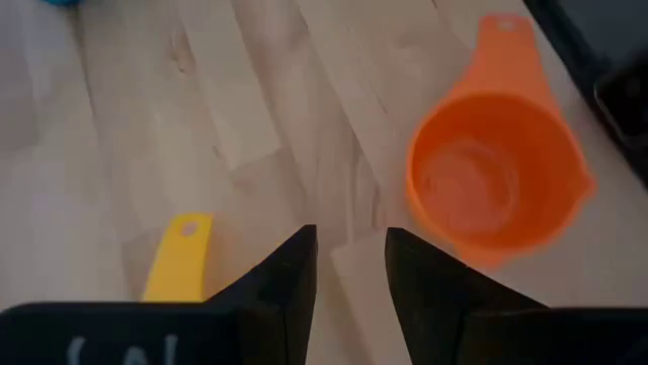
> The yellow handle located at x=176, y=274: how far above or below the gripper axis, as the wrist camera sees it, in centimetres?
6.1 down
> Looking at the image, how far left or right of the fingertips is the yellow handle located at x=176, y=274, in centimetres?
10.0 to the left
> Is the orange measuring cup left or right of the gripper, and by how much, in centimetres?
10.1 to the right
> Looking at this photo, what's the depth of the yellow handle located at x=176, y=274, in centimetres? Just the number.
19.4
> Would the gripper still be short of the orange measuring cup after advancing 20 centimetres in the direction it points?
No.
